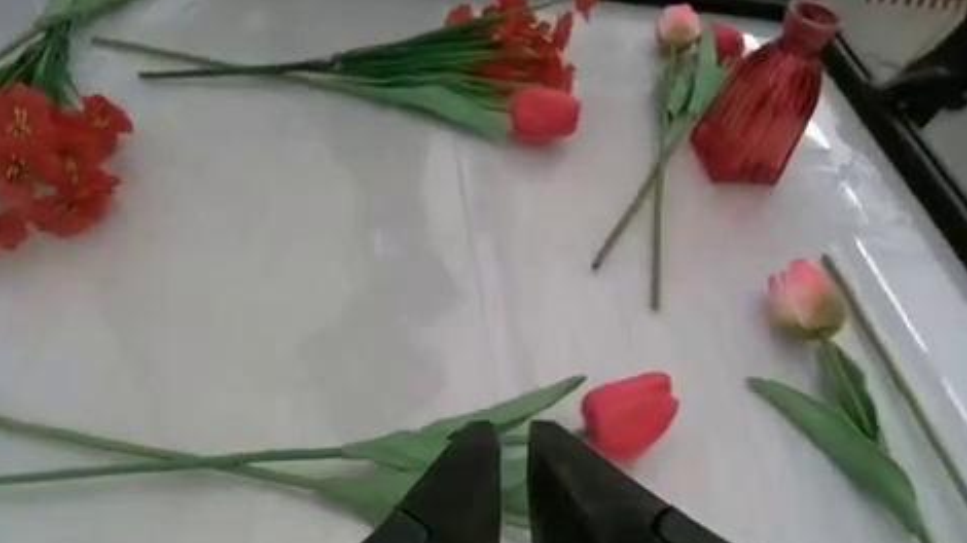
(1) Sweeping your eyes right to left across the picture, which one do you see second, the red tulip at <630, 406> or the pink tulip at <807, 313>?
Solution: the red tulip
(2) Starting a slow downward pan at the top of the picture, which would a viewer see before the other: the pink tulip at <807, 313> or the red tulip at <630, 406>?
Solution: the pink tulip
